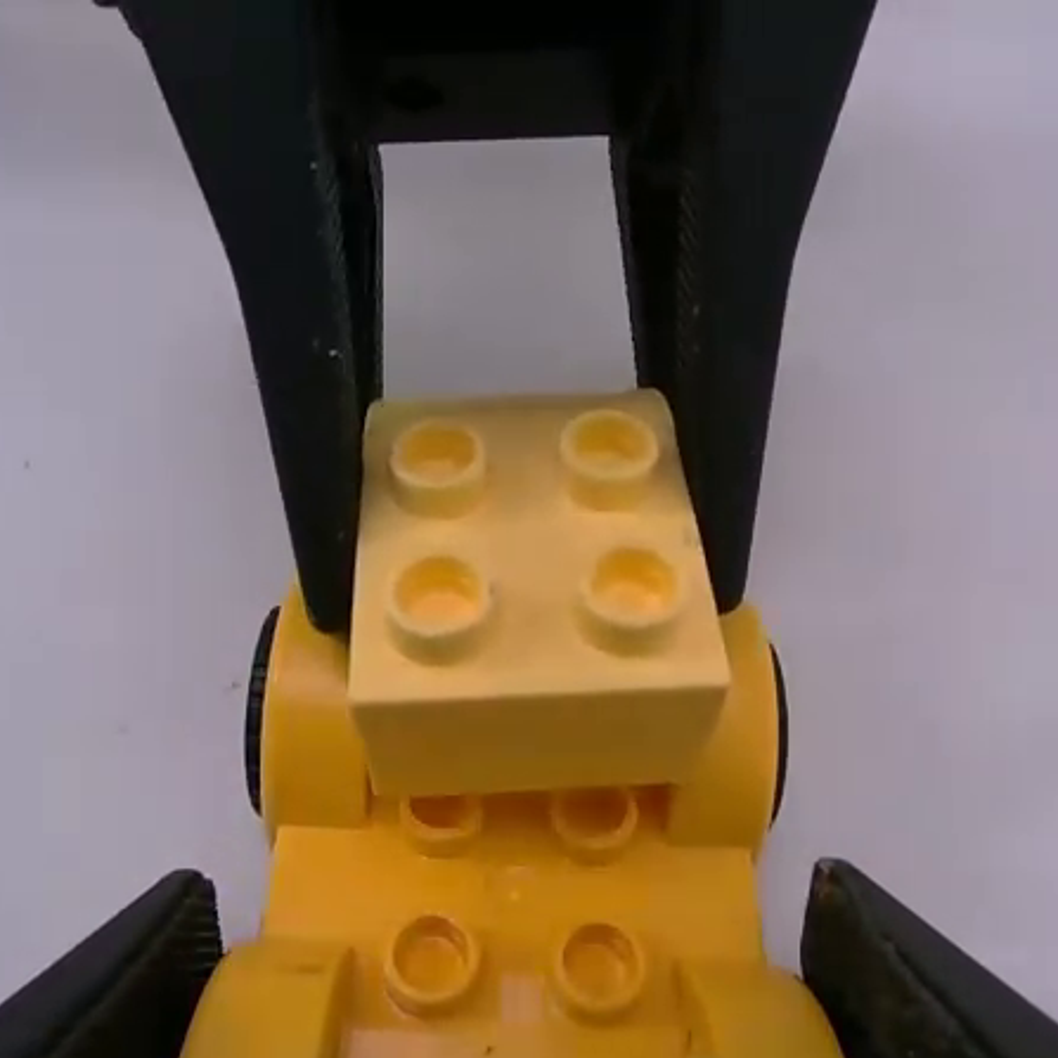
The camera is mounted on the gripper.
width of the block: 3 centimeters.
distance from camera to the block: 9 centimeters.
